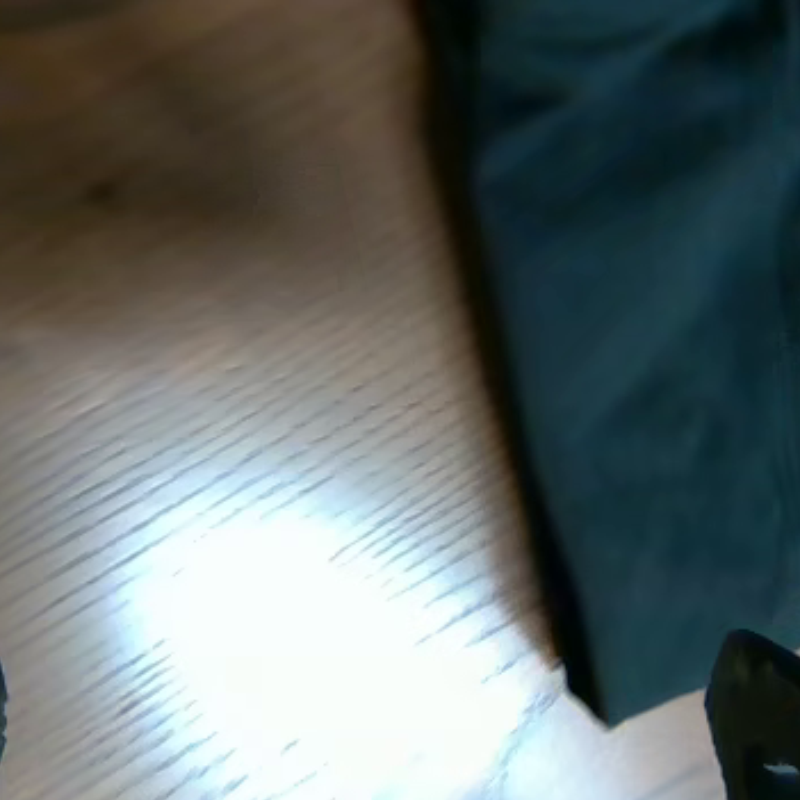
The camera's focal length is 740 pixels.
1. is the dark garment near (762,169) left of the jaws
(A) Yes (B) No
B
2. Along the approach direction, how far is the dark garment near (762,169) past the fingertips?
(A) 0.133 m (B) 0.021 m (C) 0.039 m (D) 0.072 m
A
